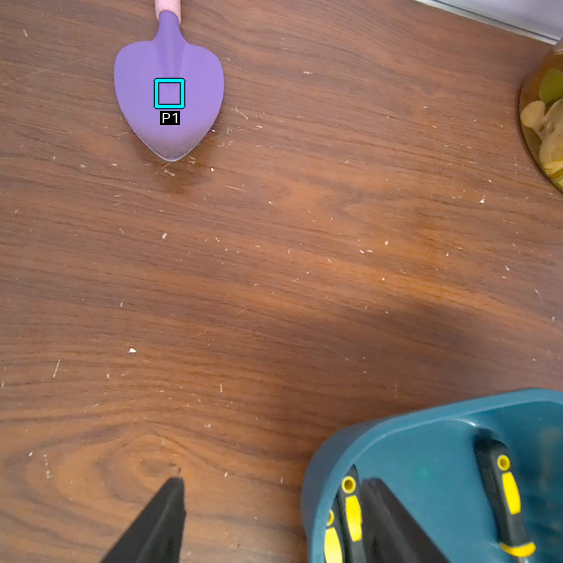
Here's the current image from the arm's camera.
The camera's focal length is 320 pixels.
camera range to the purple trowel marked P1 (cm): 21.7
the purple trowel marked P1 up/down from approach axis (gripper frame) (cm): 11.1 up
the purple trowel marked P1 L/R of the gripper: left
